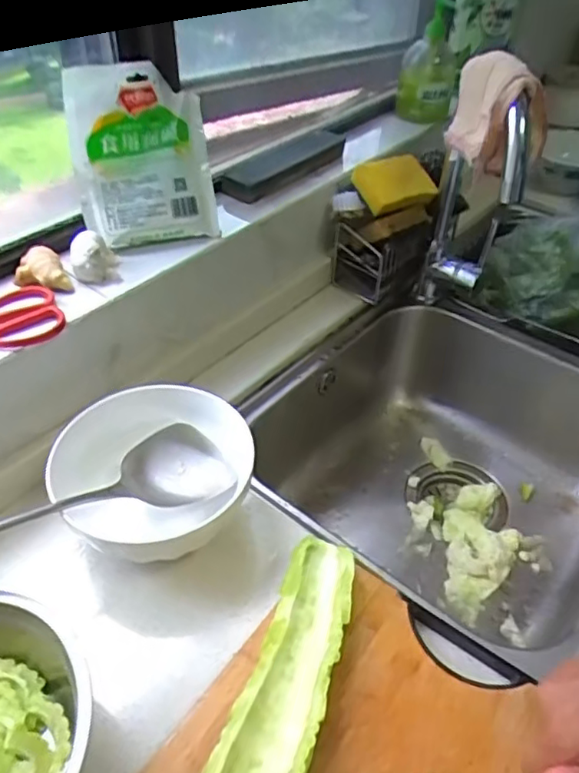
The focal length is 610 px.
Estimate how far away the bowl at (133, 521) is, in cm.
56.0
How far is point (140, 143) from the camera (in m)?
0.62
